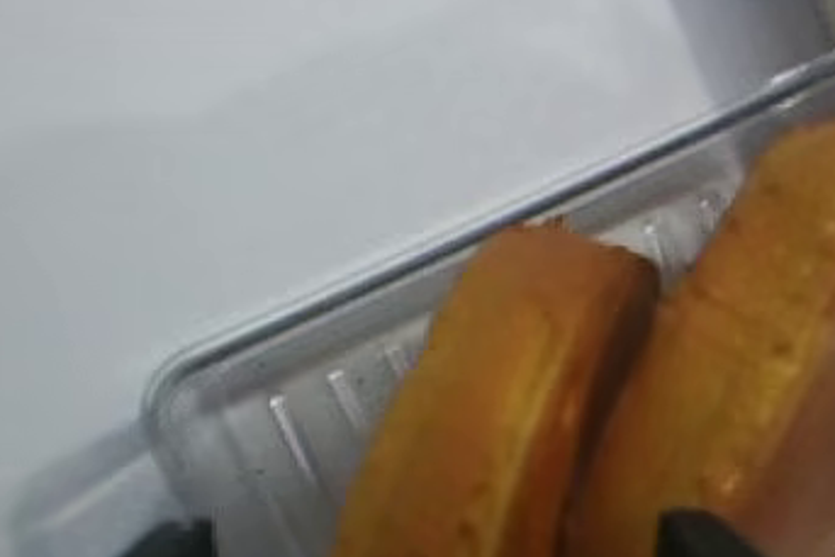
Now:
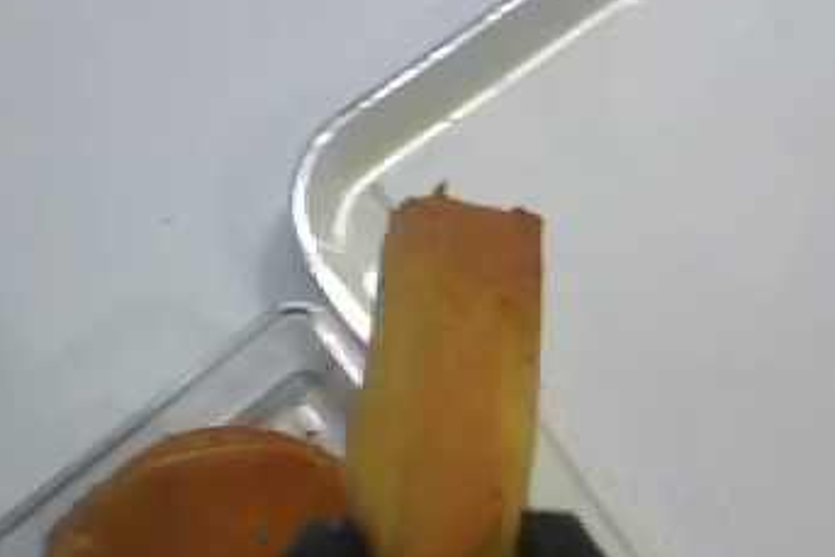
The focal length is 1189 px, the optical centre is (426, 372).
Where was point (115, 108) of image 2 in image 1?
out of view
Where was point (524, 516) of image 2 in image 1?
on the gripper
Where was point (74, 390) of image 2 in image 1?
[394, 48]
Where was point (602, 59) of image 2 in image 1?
out of view
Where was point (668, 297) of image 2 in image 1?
out of view
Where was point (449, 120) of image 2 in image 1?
out of view
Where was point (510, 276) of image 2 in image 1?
moved
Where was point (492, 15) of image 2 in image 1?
out of view
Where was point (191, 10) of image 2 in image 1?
out of view
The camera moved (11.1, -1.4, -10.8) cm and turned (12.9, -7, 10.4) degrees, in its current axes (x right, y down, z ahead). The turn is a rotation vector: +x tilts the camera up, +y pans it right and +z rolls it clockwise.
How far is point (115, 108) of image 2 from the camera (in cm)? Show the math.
In image 1: out of view, so can't triangulate
Estimated depth ≈ 34.1 cm
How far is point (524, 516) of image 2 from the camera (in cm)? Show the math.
In image 1: it moves with the camera, so can't triangulate
Estimated depth ≈ 11.7 cm
